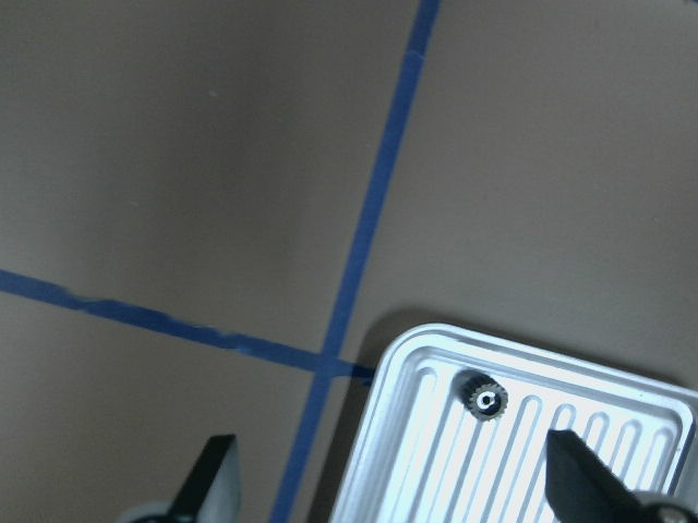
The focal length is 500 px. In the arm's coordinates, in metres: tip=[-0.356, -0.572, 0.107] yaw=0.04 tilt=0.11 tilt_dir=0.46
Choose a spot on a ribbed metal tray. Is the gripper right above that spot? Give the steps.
Ribbed metal tray: pixel (611, 436)
Spot straight below the gripper: (357, 366)
Error right in the picture ≈ 0.136 m
Error up in the picture ≈ -0.043 m
Picture right, in the arm's axes = (cos(yaw), sin(yaw)) = (cos(0.04), sin(0.04)) = (0.999, 0.040)
Picture up, in the arm's axes = (-sin(yaw), cos(yaw)) = (-0.040, 0.999)
Move = error right × picture right + error up × picture up = 0.136 × (0.999, 0.040) + (-0.043) × (-0.040, 0.999) = (0.138, -0.038) m
Goal = tip + move = (-0.356, -0.572) + (0.138, -0.038) = (-0.218, -0.610) m
Length of the move = √(0.138² + (-0.038)²) = 0.143 m
Lined up (within 0.02 m)? 0.143 ≥ 0.02, so no
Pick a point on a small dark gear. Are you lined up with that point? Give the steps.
Small dark gear: pixel (485, 399)
Spot straight below the gripper: (357, 366)
Error right in the picture ≈ 0.065 m
Error up in the picture ≈ -0.018 m
Picture right, in the arm's axes = (cos(yaw), sin(yaw)) = (cos(0.04), sin(0.04)) = (0.999, 0.040)
Picture up, in the arm's axes = (-sin(yaw), cos(yaw)) = (-0.040, 0.999)
Move = error right × picture right + error up × picture up = 0.065 × (0.999, 0.040) + (-0.018) × (-0.040, 0.999) = (0.066, -0.015) m
Goal = tip + move = (-0.356, -0.572) + (0.066, -0.015) = (-0.290, -0.587) m
Length of the move = √(0.066² + (-0.015)²) = 0.068 m
Lined up (within 0.02 m)? 0.068 ≥ 0.02, so no
